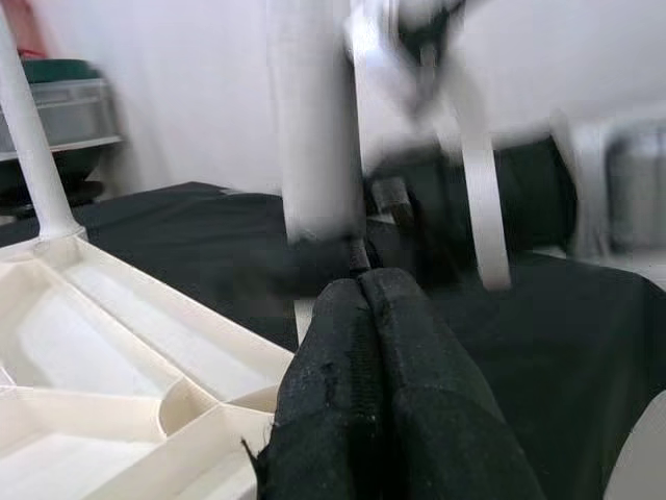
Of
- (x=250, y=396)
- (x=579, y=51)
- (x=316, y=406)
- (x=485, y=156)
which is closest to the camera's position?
(x=316, y=406)

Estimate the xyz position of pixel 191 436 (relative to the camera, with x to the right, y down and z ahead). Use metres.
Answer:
(-0.066, 0.080, 0.196)

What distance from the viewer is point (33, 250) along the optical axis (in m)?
0.48

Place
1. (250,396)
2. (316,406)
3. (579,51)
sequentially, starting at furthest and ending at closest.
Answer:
(579,51), (250,396), (316,406)

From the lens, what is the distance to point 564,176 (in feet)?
0.54

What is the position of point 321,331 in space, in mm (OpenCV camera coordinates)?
(-3, 12, 72)

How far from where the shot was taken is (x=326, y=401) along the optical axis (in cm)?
6.1

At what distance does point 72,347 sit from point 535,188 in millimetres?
313

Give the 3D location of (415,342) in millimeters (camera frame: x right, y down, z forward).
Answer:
(12, 13, 67)

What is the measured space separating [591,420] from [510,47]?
0.37 m

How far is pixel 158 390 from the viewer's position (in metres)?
0.25

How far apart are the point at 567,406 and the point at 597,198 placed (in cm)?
16.1

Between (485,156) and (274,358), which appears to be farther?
(274,358)

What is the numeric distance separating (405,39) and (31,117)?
53.5 cm

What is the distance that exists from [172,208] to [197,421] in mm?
701

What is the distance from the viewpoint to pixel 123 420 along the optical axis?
237mm

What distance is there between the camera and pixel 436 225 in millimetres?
163

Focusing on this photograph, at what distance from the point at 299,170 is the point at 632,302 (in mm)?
346

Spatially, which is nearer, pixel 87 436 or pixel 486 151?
pixel 486 151

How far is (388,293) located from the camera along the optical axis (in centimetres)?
8.2

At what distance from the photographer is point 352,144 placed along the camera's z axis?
0.17 metres

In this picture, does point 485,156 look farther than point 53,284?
No

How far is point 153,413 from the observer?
0.756ft
